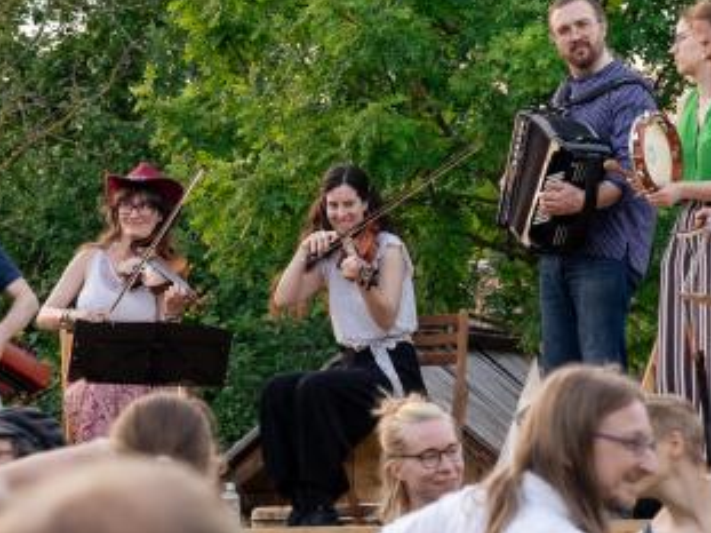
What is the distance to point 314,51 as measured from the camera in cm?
2129

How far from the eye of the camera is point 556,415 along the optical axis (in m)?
5.75

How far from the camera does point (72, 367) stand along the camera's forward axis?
36.6ft

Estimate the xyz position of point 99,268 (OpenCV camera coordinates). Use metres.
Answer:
(-1.07, 0.01, 11.63)

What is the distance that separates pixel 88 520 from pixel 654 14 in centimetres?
1907

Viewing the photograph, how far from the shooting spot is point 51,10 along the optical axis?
29622mm

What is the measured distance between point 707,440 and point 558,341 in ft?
3.12

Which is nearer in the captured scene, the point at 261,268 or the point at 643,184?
the point at 643,184

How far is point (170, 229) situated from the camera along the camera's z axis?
11.8 metres

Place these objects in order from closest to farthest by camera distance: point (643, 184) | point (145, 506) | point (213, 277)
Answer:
1. point (145, 506)
2. point (643, 184)
3. point (213, 277)

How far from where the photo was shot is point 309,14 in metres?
20.6

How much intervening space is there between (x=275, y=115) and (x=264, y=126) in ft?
0.57

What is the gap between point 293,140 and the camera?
2093cm

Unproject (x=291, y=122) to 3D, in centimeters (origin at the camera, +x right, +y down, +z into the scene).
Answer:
(-49, -109, 2115)

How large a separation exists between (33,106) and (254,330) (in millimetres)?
4233

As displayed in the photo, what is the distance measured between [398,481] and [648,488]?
1.24 m

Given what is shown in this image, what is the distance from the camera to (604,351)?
32.8ft

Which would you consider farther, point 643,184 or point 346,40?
point 346,40

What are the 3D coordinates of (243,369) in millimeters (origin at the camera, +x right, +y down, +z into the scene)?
(-1137, 1044, 28332)

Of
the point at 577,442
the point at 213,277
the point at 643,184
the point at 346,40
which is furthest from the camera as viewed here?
the point at 213,277

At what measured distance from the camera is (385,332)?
10976 mm

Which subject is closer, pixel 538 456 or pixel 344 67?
pixel 538 456

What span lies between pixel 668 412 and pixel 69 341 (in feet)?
16.0
